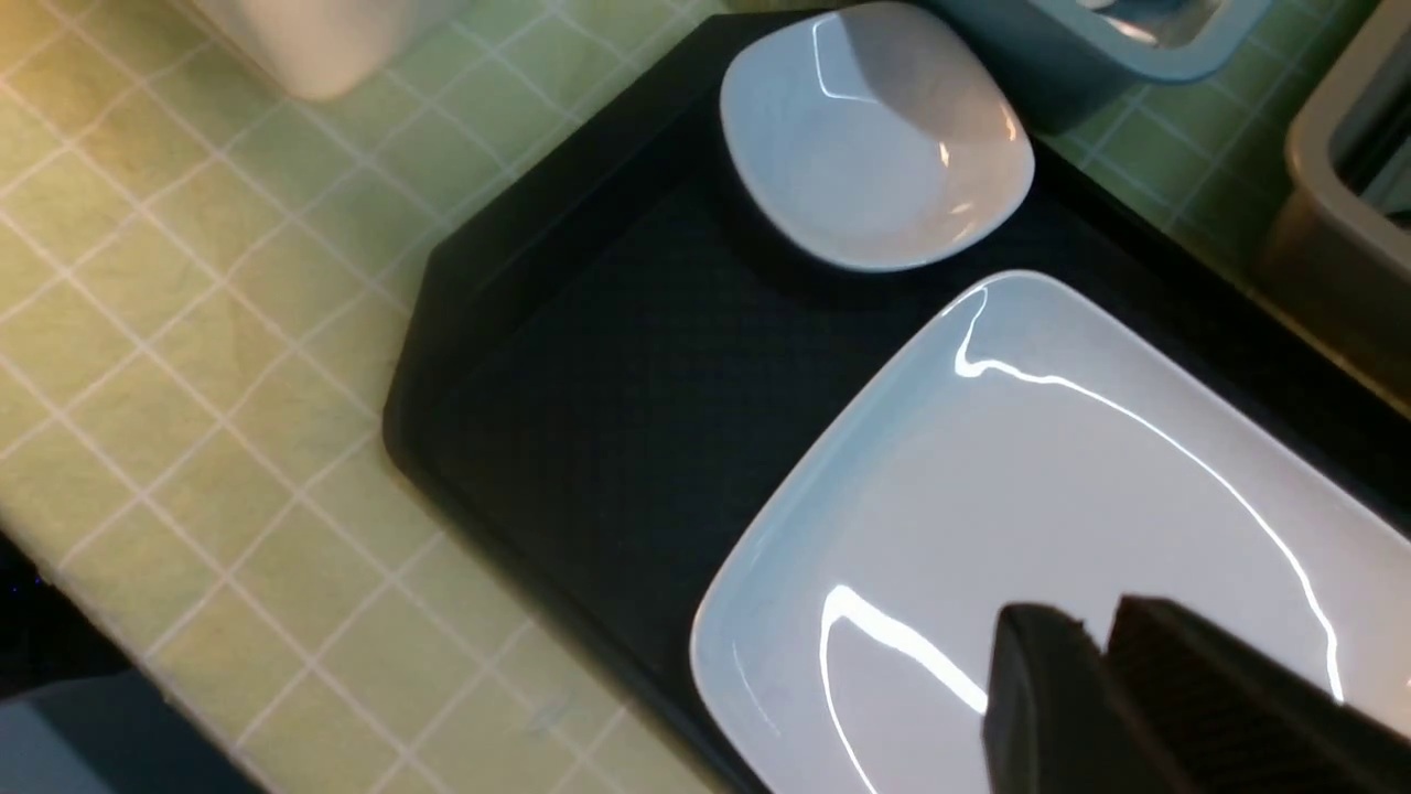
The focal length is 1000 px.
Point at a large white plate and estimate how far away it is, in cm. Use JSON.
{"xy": [1036, 470], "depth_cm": 40.3}
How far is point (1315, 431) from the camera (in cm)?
41.0
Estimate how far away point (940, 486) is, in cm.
39.8
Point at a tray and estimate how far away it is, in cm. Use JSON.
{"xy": [639, 354], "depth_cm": 40.8}
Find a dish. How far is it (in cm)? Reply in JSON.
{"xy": [879, 147], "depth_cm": 44.2}
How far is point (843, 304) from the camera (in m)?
0.421
